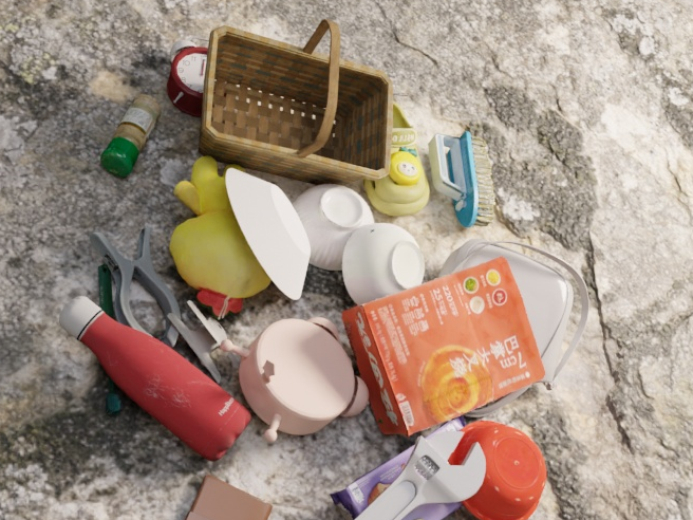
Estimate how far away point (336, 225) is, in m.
1.210
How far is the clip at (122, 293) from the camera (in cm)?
113.2
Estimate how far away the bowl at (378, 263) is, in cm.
120.6
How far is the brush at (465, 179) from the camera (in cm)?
132.3
